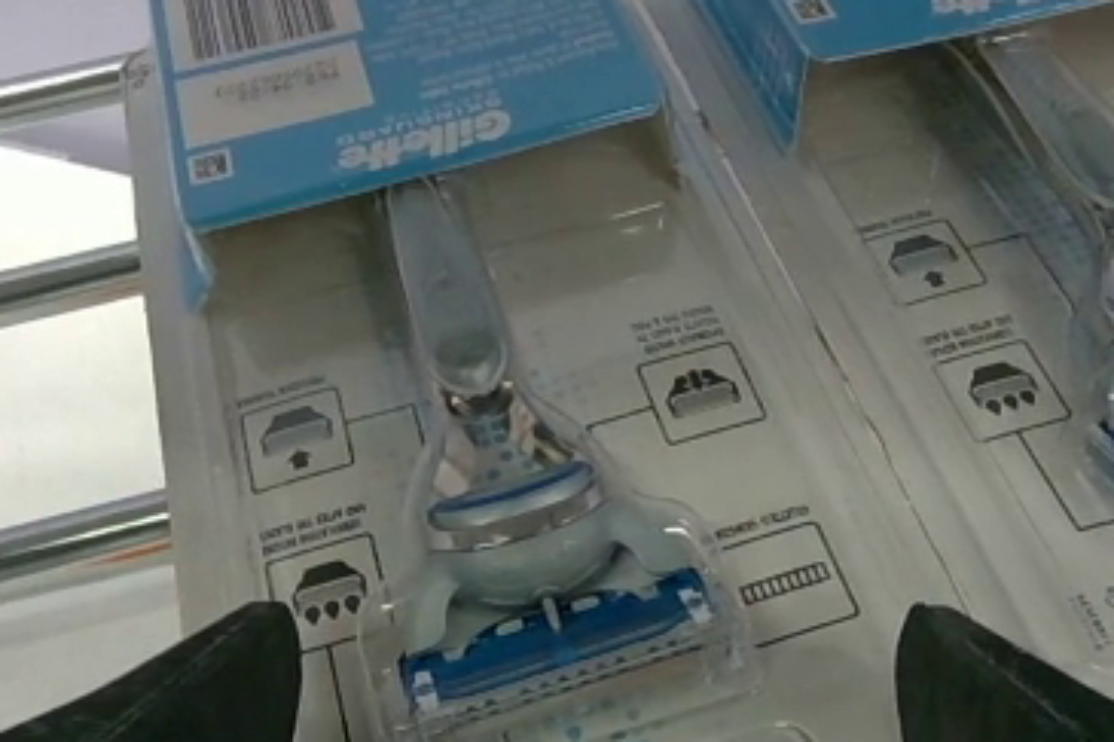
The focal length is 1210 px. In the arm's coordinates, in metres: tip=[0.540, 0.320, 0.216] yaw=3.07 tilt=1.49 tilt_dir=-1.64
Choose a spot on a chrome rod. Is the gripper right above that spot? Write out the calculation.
Chrome rod: pixel (44, 96)
Going straight down, the gripper lands at: (579, 639)
Offset right in the picture ~ -0.109 m
Offset up in the picture ~ 0.128 m
Picture right, in the arm's axes = (cos(yaw), sin(yaw)) = (cos(3.07), sin(3.07)) = (-0.997, 0.072)
Picture up, in the arm's axes = (-sin(yaw), cos(yaw)) = (-0.072, -0.997)
Move = offset right * picture right + offset up * picture up = -0.109 * (-0.997, 0.072) + 0.128 * (-0.072, -0.997) = (0.099, -0.135) m
Target = tip + move = (0.540, 0.320) + (0.099, -0.135) = (0.639, 0.185) m
Length of the move = sqrt(0.099**2 + (-0.135)**2) = 0.167 m
Lined up (within 0.02 m)? 0.167 >= 0.02, so no
